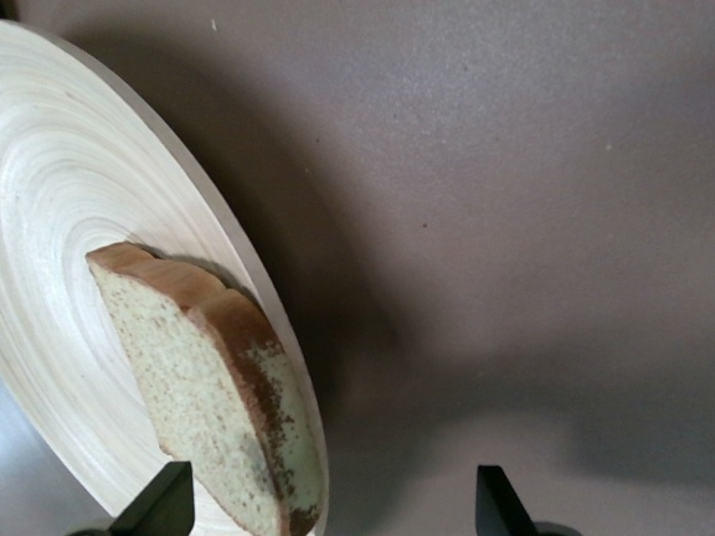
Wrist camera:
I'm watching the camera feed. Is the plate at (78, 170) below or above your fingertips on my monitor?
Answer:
Above.
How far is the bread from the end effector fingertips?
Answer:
5.2 centimeters.
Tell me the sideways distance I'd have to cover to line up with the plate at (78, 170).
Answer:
11.7 centimeters to the left.
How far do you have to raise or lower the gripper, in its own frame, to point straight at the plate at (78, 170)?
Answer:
11.1 centimeters up.
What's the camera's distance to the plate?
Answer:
21.0 centimeters.
